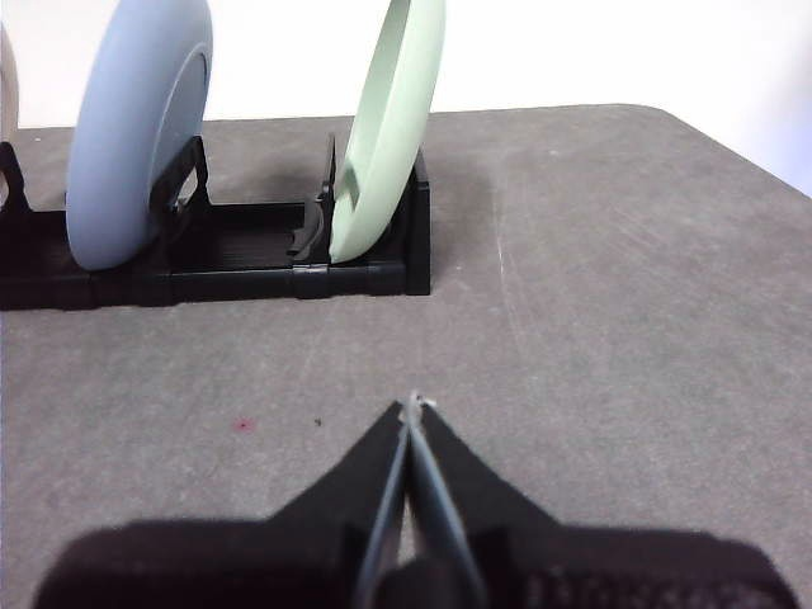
If arms enter from the left and right edges of the photo and the nearer arm always does the grasp, should the left arm take the blue plate near [132, 127]?

yes

Would cropping away the left half of this picture keep the part of the blue plate near [132, 127] in view?

no

